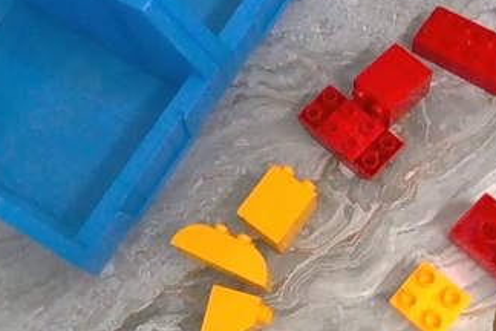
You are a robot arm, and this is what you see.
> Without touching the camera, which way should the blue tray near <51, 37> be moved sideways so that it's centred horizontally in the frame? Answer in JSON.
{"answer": "right"}
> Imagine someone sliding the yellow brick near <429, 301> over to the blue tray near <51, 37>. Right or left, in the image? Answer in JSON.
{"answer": "left"}
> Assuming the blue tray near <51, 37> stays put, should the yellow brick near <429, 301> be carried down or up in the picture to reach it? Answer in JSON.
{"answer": "up"}
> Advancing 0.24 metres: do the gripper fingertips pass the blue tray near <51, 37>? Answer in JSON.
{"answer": false}
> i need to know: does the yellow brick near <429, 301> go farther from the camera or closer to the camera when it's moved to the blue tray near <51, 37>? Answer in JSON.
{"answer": "farther"}
